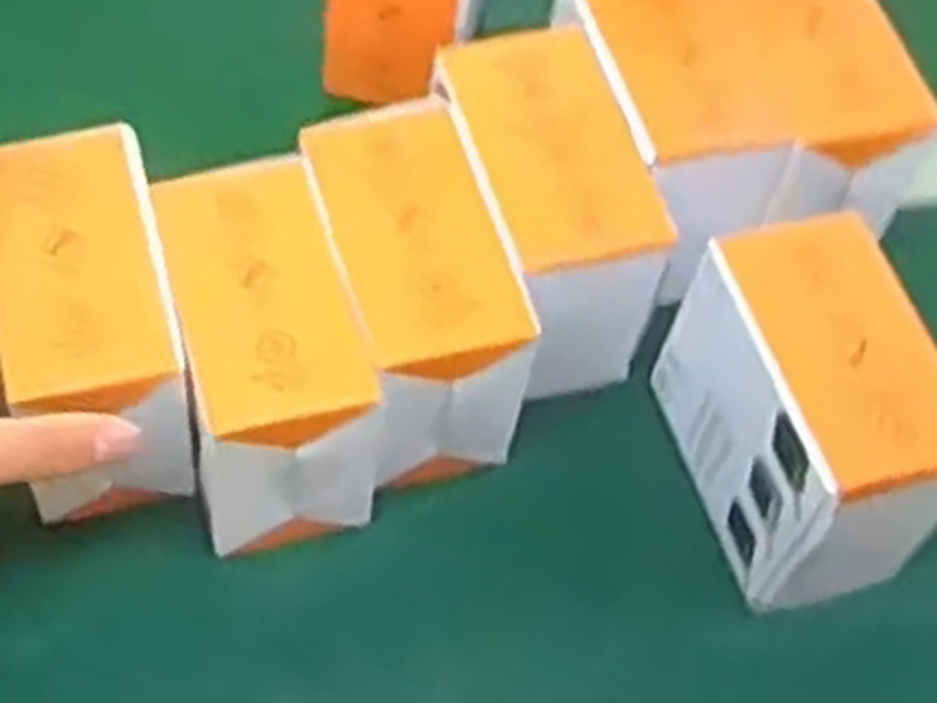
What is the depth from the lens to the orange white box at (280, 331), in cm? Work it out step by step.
Edges: (245, 163), (308, 536)
Actual span across the view ≈ 14.5 cm
Span in the image = √((308 - 245)² + (536 - 163)²) = 378 px
Focal length ≈ 1450 px
Distance = focal length × actual span / span in the image = 1450 × 14.5 / 378 = 55.6 cm
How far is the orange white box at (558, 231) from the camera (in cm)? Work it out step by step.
Edges: (518, 32), (622, 382)
Actual span across the view ≈ 15.0 cm
Span in the image = √((622 - 518)² + (382 - 32)²) = 365 px
Distance = focal length × actual span / span in the image = 1450 × 15.0 / 365 = 59.6 cm
